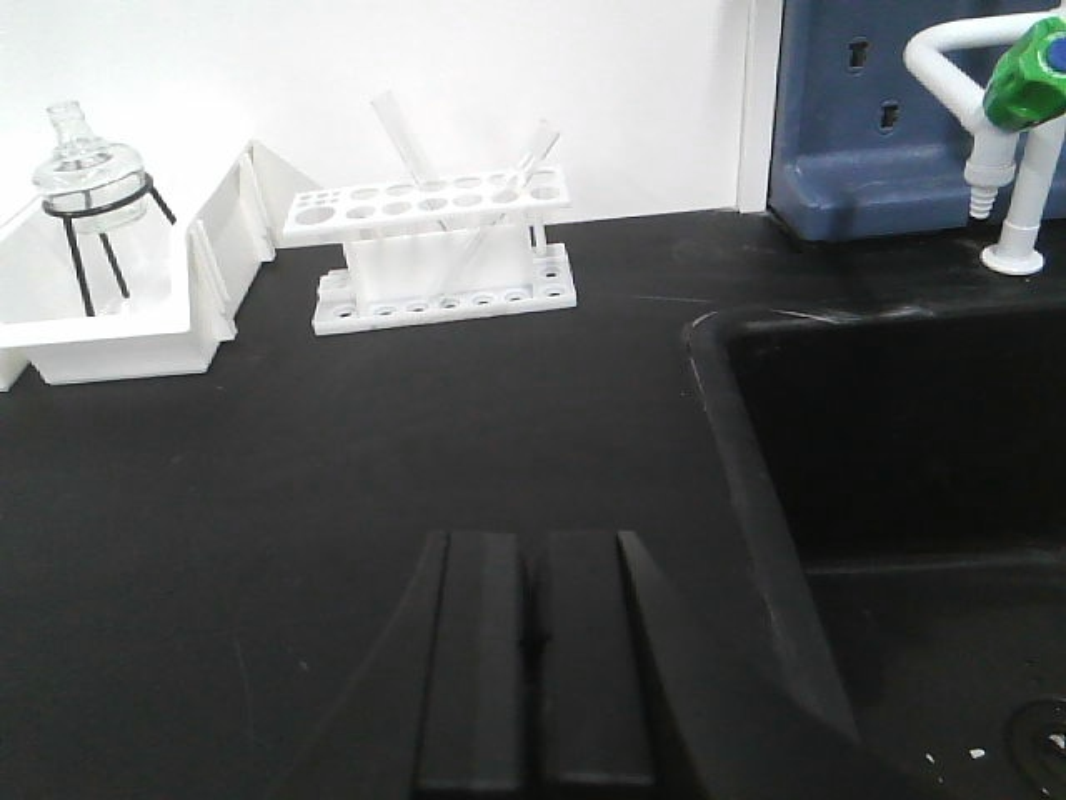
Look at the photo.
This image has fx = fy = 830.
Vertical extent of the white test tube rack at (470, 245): 9.7 cm.
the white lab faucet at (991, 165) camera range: 44.7 cm.
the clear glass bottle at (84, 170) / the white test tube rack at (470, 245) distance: 28.6 cm.
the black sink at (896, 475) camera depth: 70.2 cm.
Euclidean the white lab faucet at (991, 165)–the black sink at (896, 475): 33.0 cm.
